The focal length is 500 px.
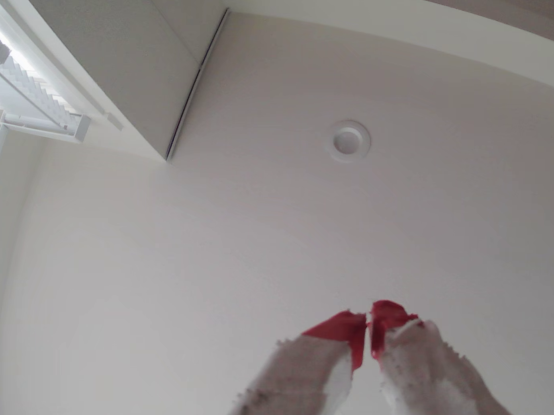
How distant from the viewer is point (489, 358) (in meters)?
0.860

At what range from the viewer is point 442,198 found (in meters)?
0.933

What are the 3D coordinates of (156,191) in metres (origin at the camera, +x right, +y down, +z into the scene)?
(-0.259, -0.035, 1.019)

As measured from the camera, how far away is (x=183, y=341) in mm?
957

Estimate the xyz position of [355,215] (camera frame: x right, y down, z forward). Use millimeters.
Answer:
(152, 15, 950)

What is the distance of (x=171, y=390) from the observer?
3.093 ft

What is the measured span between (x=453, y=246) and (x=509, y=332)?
21.5 centimetres

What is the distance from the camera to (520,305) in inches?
34.26

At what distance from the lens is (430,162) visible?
3.114 ft

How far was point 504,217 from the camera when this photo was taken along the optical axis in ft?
2.981

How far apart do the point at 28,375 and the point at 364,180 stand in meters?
0.939

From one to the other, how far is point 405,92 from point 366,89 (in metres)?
0.083

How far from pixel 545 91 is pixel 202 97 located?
0.771 meters

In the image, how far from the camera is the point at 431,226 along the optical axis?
925 mm

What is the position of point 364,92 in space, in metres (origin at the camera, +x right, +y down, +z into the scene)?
(0.179, -0.243, 0.995)

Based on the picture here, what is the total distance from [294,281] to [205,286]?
0.181m

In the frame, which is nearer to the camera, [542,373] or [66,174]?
[542,373]

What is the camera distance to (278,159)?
3.254 ft

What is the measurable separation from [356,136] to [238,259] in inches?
13.44
